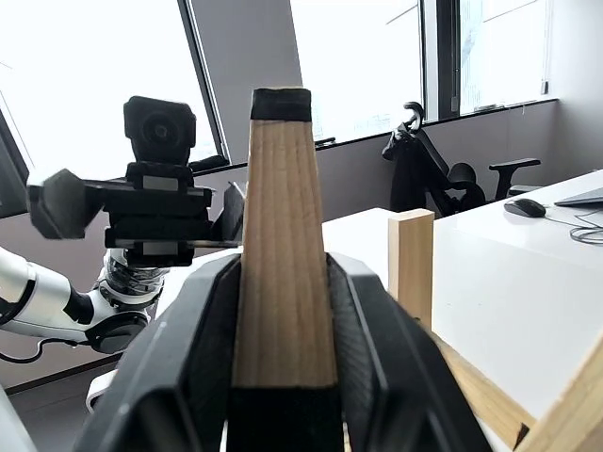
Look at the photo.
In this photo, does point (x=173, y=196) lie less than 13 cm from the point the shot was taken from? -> No
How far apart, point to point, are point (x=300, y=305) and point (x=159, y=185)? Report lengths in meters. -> 0.158 m
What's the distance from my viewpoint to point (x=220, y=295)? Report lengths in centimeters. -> 7.2 cm
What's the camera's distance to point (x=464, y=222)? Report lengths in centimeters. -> 73.9 cm
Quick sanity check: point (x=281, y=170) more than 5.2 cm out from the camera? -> Yes
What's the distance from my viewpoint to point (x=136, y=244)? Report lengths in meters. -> 0.199 m
